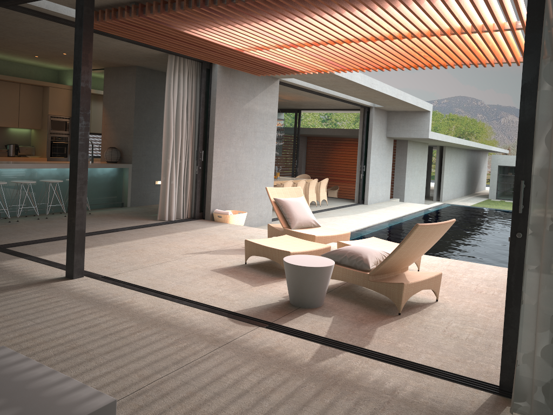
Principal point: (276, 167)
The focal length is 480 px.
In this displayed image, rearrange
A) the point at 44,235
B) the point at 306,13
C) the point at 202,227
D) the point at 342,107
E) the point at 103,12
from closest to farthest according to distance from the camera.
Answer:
the point at 306,13
the point at 103,12
the point at 44,235
the point at 202,227
the point at 342,107

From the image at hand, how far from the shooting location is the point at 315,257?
453 centimetres

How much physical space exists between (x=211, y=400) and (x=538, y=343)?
1.74 metres

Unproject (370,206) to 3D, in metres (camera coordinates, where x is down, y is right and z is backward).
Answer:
(1.27, 3.06, -15.49)

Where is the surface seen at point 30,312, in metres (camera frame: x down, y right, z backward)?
(1.13, -1.92, -3.73)

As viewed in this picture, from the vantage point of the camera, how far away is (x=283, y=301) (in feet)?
14.4

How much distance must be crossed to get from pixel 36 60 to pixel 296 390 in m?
9.55

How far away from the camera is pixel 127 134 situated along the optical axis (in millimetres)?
10074

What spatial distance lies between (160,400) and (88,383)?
0.46m

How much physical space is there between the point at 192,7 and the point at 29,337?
131 inches

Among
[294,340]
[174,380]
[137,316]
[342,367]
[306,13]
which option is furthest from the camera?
[306,13]

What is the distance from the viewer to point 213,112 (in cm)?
886

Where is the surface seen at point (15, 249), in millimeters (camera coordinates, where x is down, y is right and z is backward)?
(1004, -3193, -5848)

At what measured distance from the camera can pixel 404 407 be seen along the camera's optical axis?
263cm

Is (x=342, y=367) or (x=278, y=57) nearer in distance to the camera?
(x=342, y=367)

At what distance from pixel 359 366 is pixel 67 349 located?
1.91m

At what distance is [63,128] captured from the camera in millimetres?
10868

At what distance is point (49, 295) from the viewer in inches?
164

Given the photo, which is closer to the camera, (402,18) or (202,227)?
(402,18)

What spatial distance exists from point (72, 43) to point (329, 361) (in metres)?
6.96

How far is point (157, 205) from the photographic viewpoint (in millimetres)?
10477

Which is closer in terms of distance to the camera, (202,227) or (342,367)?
(342,367)

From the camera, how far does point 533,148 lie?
8.33 ft
